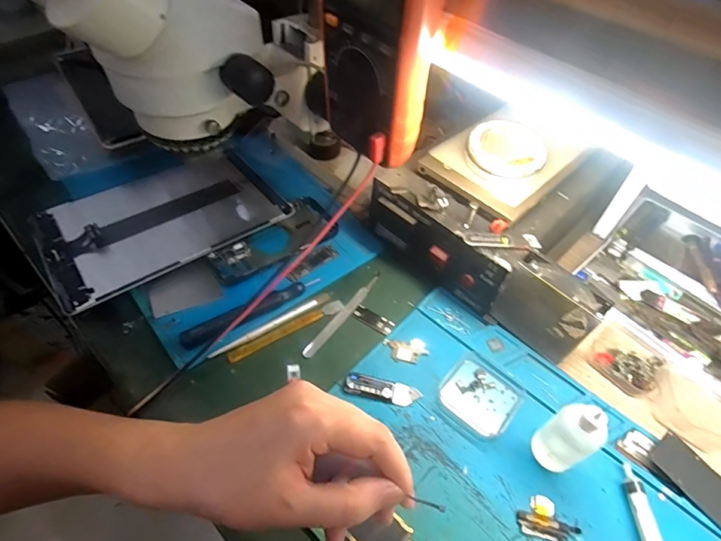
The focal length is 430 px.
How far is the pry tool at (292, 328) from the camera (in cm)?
42.1
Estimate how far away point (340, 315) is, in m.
0.437
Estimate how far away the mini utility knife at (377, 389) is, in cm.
38.1
